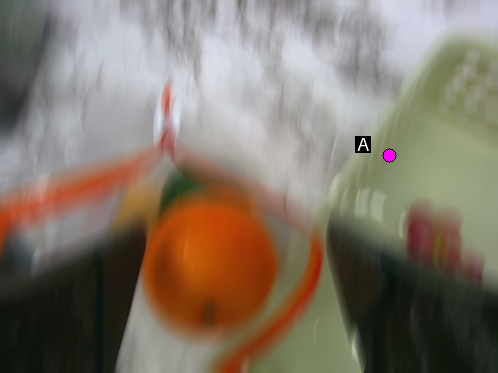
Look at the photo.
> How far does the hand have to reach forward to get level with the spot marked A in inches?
4.0 inches
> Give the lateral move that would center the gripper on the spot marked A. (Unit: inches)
Right: 5.0 inches
